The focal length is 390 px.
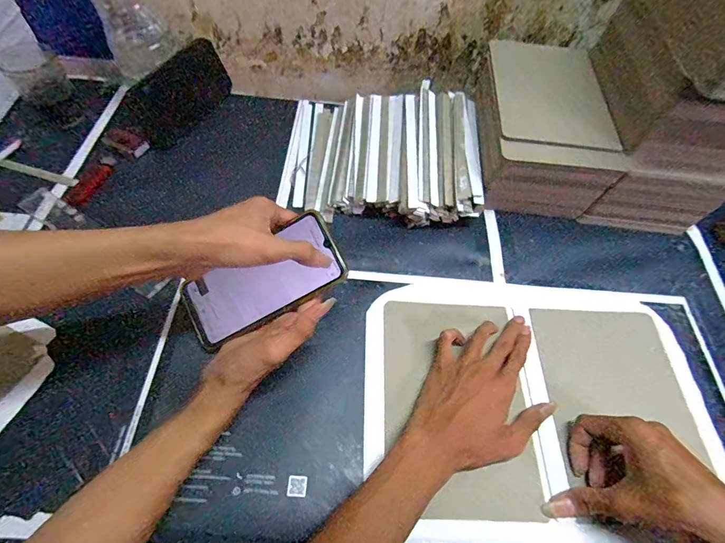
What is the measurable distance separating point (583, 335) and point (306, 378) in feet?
1.044

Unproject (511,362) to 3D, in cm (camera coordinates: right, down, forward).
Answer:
(15.5, 9.4, 40.3)

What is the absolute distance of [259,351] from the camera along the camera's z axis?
0.324m

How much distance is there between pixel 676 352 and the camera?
1.445 ft

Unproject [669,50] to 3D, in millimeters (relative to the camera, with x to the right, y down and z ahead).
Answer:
(342, -246, 431)

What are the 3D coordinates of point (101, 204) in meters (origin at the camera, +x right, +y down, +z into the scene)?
(-0.329, -0.085, 0.488)

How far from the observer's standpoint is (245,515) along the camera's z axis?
1.086 ft

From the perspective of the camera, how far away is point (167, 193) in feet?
1.683

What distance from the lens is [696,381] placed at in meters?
0.421

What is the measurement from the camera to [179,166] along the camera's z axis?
0.535 metres

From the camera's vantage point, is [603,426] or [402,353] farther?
[402,353]

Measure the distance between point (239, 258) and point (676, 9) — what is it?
53.4 cm

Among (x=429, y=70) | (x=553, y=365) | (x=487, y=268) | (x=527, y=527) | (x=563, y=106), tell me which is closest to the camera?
(x=527, y=527)

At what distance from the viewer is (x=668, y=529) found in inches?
11.28

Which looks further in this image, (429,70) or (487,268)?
(429,70)

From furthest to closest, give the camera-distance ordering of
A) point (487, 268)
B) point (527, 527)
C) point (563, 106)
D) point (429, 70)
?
point (429, 70), point (563, 106), point (487, 268), point (527, 527)

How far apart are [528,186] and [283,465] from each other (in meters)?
0.431

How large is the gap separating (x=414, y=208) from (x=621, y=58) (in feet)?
1.146

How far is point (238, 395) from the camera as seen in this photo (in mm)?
332

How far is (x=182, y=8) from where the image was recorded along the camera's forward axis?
589mm

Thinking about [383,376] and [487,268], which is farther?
[487,268]

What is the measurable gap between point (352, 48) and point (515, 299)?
485 mm

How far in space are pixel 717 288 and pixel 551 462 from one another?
0.341 metres
